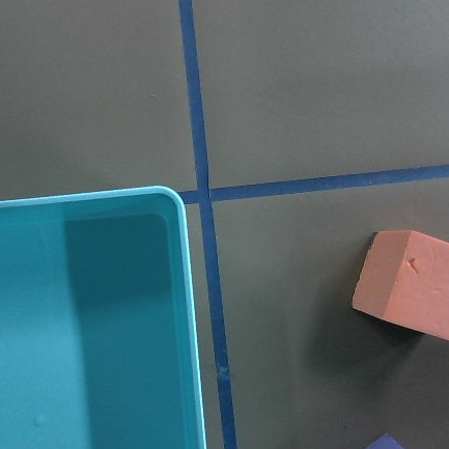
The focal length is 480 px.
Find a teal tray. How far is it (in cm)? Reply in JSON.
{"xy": [17, 335], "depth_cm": 36.5}
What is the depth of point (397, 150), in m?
0.366
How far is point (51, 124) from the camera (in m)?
0.364
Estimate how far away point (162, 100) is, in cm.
36.5
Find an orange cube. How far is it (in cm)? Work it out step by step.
Pixel: (422, 283)
Endpoints: (411, 328), (440, 240)
Size in the image = sqrt((440 - 411)^2 + (328 - 240)^2) = 93 px
True size ≈ 5.9 cm
Distance = focal length * true size / size in the image = 480 * 5.9 / 93 = 30.5 cm
